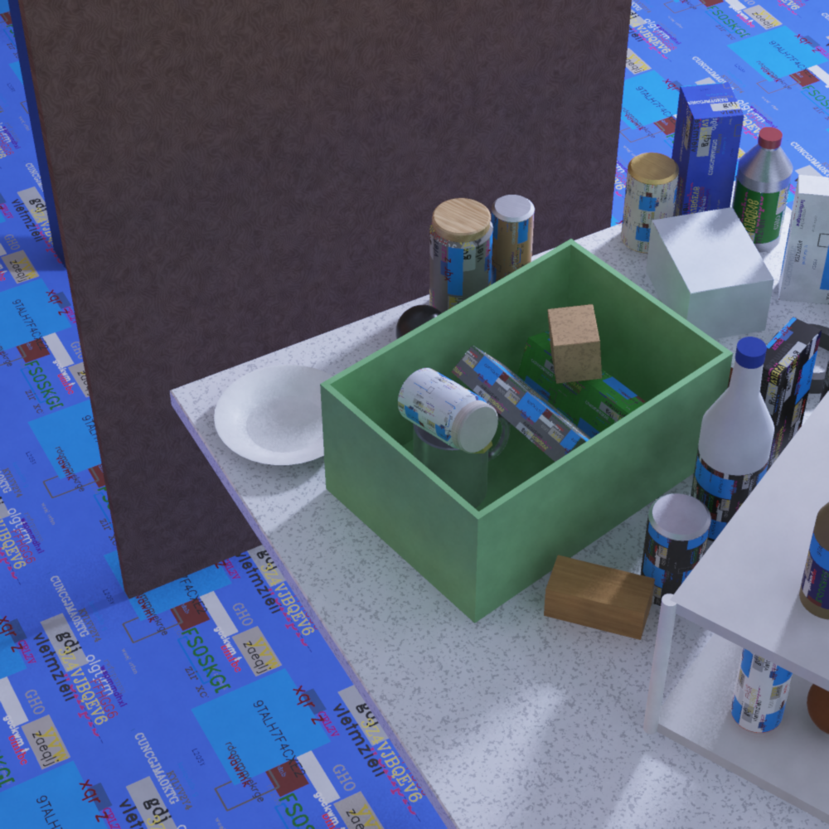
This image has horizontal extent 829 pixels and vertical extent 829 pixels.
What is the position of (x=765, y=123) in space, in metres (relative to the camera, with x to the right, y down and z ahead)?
(0.736, -0.609, 3.879)

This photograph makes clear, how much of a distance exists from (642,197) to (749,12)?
1963 millimetres

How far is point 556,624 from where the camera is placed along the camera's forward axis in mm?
2006

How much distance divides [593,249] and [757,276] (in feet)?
0.841

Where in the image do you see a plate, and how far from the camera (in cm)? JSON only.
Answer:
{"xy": [273, 414], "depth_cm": 222.7}

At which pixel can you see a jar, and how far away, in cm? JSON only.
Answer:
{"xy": [448, 410], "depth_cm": 198.1}

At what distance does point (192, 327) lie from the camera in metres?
2.668

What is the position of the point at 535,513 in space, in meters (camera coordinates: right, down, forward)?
(0.129, 0.105, 1.960)

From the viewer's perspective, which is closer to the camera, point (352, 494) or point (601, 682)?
point (601, 682)

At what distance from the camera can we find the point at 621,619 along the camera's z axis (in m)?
1.978

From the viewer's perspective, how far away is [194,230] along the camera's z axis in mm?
2552

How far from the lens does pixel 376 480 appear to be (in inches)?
79.86

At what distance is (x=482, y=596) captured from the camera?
78.07 inches

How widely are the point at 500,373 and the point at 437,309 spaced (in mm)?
227

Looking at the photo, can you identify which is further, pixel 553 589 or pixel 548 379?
pixel 548 379

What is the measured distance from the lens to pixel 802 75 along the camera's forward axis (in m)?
4.001

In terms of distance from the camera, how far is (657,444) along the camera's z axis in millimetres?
2060

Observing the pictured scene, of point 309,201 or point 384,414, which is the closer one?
point 384,414

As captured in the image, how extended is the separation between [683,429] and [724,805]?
1.447ft
